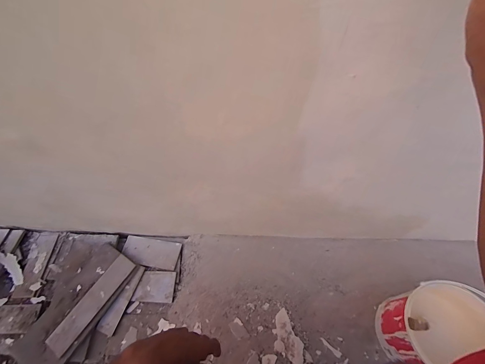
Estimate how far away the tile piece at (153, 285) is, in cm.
74.3
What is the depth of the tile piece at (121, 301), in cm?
73.3
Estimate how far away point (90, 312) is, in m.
0.71
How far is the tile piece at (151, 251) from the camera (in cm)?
79.8
